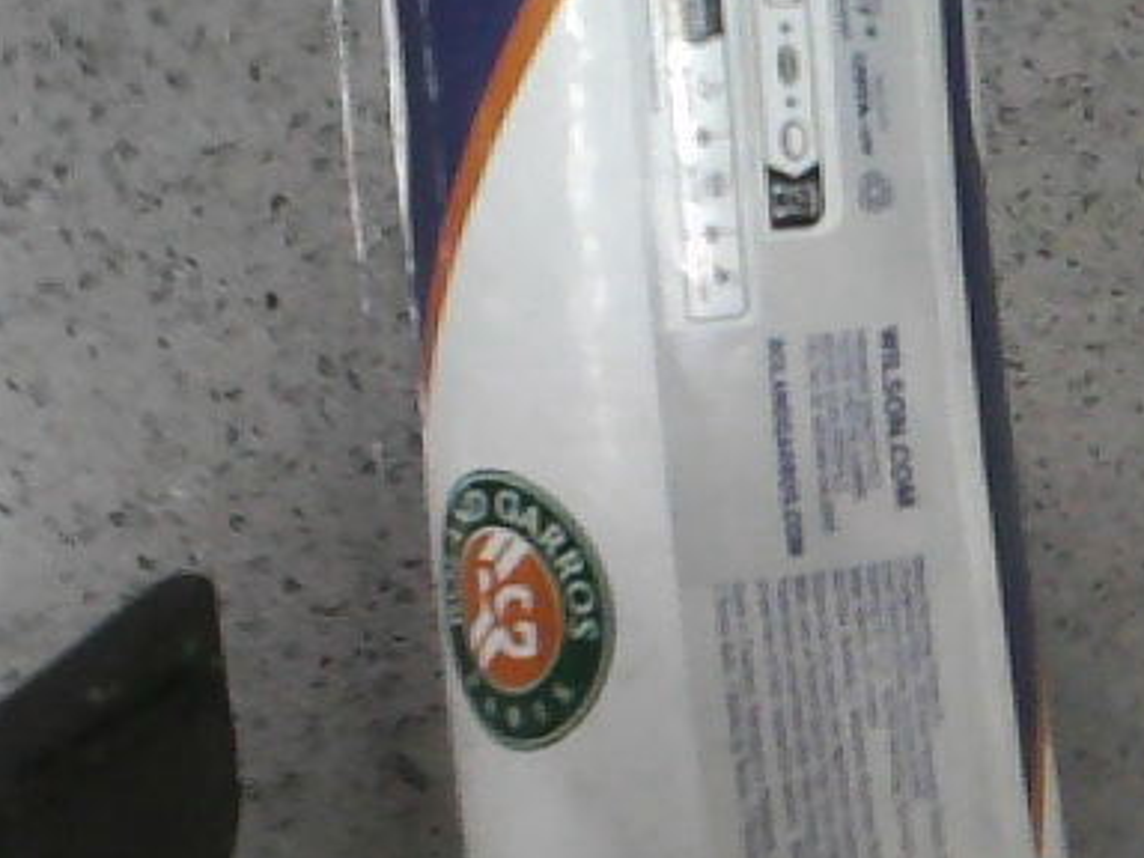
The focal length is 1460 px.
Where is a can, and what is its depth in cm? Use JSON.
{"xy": [755, 776], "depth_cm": 14.9}
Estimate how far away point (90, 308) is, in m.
0.198
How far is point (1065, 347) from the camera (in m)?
0.244
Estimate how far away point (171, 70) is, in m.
0.203
